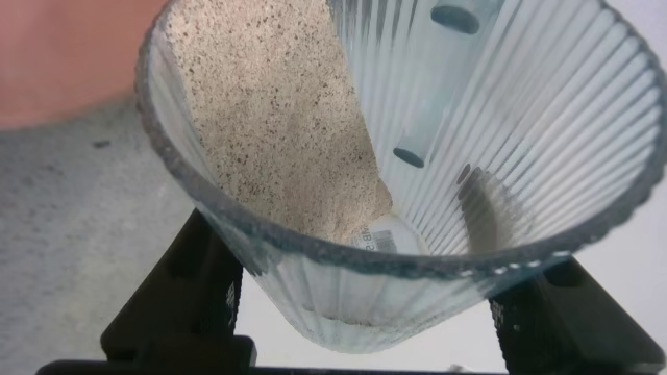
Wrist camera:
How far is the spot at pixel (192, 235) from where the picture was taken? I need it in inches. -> Around 3.4 inches.
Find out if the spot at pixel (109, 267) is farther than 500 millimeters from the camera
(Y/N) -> N.
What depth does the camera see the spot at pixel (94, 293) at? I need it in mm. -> Around 249 millimeters.
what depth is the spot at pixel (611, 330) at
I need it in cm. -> Around 6.7 centimeters.
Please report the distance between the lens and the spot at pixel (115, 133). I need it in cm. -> Around 19.1 centimeters.
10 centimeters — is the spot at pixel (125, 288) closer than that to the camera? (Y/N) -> N.
